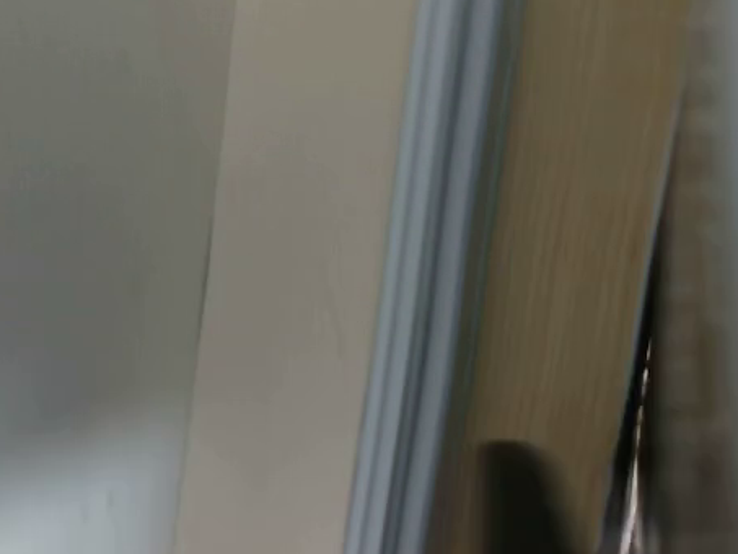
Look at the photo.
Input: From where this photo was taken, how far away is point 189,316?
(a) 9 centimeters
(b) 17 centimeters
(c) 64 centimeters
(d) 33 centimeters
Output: (b)
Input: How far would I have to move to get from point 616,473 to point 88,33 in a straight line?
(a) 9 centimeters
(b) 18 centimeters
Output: (a)
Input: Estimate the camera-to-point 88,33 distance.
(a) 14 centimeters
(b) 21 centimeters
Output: (a)
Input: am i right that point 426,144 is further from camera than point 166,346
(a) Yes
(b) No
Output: (b)
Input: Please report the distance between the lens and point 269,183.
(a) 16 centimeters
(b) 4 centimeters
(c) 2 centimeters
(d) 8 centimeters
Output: (a)
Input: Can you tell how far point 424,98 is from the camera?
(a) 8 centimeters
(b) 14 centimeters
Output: (b)
